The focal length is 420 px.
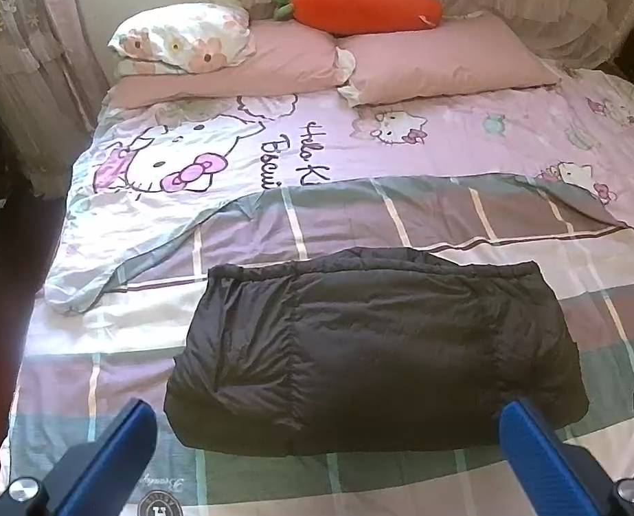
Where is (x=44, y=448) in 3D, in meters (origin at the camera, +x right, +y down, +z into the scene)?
(-0.488, 0.327, 0.581)

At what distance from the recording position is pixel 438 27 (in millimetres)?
1246

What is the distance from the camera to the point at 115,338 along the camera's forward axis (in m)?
0.712

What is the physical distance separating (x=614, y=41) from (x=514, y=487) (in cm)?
170.3

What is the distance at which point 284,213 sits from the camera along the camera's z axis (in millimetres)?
870

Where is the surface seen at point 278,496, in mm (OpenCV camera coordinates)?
(-56, 335, 531)

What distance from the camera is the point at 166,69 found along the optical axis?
3.528 feet

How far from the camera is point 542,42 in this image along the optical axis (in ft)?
4.283

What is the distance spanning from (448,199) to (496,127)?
348mm

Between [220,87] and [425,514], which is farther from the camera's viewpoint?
[220,87]

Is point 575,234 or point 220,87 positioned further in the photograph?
point 220,87

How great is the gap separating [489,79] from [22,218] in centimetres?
198.8

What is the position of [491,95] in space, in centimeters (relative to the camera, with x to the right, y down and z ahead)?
(52.2, -49.9, 114.3)

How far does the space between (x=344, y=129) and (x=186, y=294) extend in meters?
0.580

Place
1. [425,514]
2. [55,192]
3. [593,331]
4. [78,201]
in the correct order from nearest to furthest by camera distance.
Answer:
[425,514]
[593,331]
[78,201]
[55,192]

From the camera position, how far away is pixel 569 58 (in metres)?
1.325

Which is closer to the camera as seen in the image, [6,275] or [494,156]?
[494,156]

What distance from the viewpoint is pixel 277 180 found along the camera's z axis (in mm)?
933

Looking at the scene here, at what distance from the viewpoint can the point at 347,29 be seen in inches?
48.19

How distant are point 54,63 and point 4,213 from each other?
2.718 ft

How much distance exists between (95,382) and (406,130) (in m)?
0.921

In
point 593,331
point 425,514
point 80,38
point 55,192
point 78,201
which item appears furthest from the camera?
point 55,192

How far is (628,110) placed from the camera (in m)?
1.136
